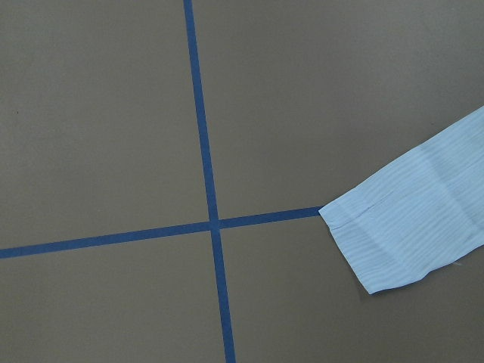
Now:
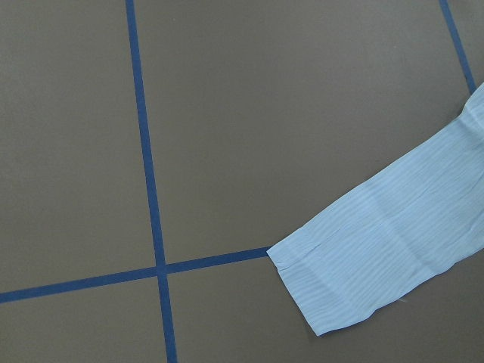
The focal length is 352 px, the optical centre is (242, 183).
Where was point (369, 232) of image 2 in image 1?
[424, 195]
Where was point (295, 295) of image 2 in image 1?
[347, 254]
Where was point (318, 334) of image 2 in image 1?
[370, 292]
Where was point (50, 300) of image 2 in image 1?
[107, 250]
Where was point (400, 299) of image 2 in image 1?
[455, 263]
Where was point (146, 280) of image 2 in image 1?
[199, 234]
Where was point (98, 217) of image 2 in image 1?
[154, 172]
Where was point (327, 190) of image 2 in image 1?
[381, 152]
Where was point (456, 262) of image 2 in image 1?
out of view
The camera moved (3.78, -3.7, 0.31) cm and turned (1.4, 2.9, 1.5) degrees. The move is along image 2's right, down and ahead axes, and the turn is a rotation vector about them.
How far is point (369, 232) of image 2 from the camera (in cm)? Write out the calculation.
Match in image 1: (424, 195)
Lens distortion: small
Corrected for the turn = (424, 195) rotated by (-1.4, -2.9, -1.5) degrees = (402, 199)
Shift in x = 402 - 369 = 33 px
Pixels from centre = 402 - 242 = 160 px
Depth = (focal length * move right - pixels from centre * move ahead) / shift = (352 * 3.78 - 160 * 0.31) / 33 = (1330.56 - 49.6) / 33 = 1280.96 / 33 = 38.8 cm
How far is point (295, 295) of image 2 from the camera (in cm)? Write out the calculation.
Match in image 1: (347, 254)
Lens distortion: small
Corrected for the turn = (347, 254) rotated by (-1.4, -2.9, -1.5) degrees = (330, 259)
Shift in y = 259 - 295 = -36 px
Pixels from centre = 259 - 183 = 76 px
Depth = (focal length * move down - pixels from centre * move ahead) / shift = (352 * (-3.7) - 76 * 0.31) / (-36) = (-1302.4 - 23.56) / (-36) = -1325.96 / (-36) = 36.8 cm
